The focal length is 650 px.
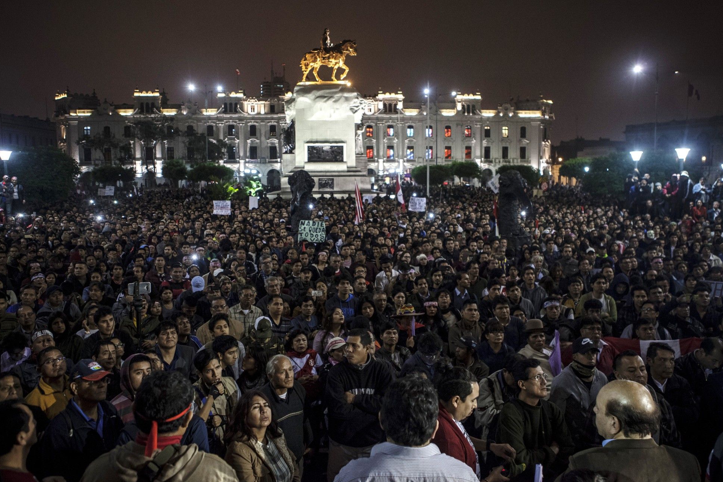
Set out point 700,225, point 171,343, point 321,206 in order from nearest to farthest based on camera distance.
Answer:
point 171,343
point 700,225
point 321,206

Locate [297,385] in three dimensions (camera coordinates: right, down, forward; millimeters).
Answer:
(-460, 1040, 4693)

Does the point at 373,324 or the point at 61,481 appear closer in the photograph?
the point at 61,481

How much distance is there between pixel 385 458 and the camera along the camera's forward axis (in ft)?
9.03

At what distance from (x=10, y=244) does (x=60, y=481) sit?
1157cm

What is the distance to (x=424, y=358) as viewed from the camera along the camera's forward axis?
17.6 ft

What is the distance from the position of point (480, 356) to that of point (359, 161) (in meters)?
30.1

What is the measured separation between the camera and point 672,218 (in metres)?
22.1

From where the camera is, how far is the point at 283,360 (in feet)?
14.8

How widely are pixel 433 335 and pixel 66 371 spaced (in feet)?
9.79

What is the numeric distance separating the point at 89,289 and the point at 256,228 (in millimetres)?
8596

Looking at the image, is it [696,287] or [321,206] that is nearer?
[696,287]

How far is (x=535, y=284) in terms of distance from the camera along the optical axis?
30.1 feet

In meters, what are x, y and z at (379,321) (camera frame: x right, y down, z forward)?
(0.19, 0.83, 6.78)

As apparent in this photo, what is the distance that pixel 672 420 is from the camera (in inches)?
173

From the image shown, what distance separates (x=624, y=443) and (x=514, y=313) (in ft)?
13.7

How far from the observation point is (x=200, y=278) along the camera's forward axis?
9544 mm

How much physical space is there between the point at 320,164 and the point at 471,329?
92.1ft

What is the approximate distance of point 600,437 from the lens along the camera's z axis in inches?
169

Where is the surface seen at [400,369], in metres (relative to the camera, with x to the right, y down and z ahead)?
(0.34, 1.14, 5.75)

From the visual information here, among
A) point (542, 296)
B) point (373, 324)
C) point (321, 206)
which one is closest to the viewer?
point (373, 324)

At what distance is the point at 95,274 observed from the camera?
9302mm
